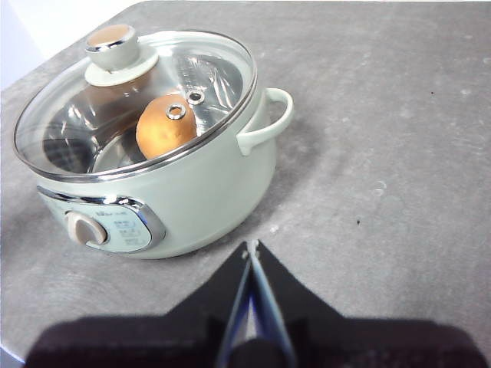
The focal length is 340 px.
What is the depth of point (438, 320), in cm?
27.9
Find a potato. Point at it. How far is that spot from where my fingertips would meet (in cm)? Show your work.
Where the fingertips would meet: at (251, 249), depth ≈ 13.4 cm
Potato: at (165, 126), depth ≈ 35.2 cm
Forward = object depth - fingertip depth = 35.2 - 13.4 = 21.8 cm
Right of the fingertips ≈ -8.8 cm
Down from the fingertips ≈ -8.3 cm
Total distance = √(forward² + right² + down²) = √(21.8² + (-8.8)² + (-8.3)²) = 24.9 cm
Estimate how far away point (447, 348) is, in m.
0.053
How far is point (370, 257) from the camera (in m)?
0.327
